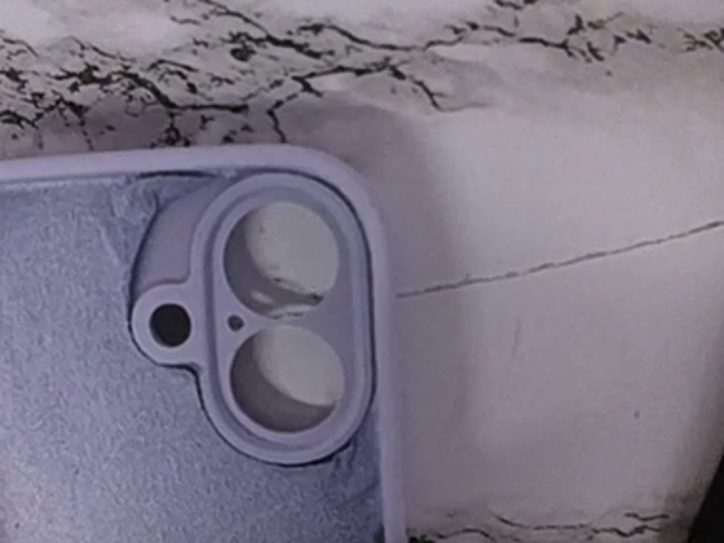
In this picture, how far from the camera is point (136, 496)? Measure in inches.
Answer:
4.0 inches
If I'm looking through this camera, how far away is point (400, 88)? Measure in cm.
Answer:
9.5 centimetres
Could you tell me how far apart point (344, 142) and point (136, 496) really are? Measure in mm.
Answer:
66 millimetres
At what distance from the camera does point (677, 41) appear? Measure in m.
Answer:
0.091 metres
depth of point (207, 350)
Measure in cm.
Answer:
9.7 centimetres
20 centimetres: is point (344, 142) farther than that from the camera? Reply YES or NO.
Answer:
NO
